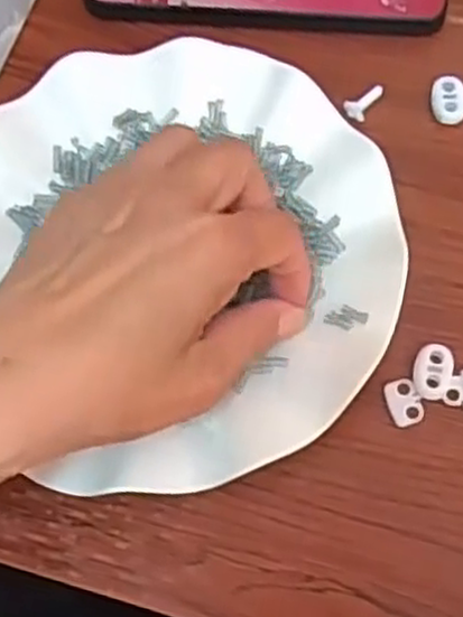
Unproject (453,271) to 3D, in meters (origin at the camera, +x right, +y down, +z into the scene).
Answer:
(0.093, -0.016, 0.338)

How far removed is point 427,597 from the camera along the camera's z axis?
0.290 meters

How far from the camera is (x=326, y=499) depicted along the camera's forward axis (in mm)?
308

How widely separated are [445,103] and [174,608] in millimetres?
241

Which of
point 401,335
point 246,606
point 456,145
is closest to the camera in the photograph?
point 246,606

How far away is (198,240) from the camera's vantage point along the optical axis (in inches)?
10.11

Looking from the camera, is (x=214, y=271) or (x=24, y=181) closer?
(x=214, y=271)

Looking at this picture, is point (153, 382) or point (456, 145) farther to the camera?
point (456, 145)

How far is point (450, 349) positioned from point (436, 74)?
13.2 cm

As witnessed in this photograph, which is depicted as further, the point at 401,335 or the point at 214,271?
the point at 401,335

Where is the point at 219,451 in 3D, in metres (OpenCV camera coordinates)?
(-0.005, 0.053, 0.296)

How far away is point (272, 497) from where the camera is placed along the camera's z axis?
0.308 meters

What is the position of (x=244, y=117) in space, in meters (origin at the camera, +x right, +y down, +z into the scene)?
(0.006, -0.080, 0.356)

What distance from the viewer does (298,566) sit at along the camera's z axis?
0.298 m

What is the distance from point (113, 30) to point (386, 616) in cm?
28.4

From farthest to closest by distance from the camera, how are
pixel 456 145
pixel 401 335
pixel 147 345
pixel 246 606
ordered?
pixel 456 145, pixel 401 335, pixel 246 606, pixel 147 345

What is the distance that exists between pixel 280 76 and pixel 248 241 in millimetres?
117

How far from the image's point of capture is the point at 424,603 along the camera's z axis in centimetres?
28.9

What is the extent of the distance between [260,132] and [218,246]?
4.19 inches

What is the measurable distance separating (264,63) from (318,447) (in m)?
0.164

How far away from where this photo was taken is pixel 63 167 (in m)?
0.357

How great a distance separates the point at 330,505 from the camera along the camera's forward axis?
0.307 meters

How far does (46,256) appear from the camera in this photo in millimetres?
268
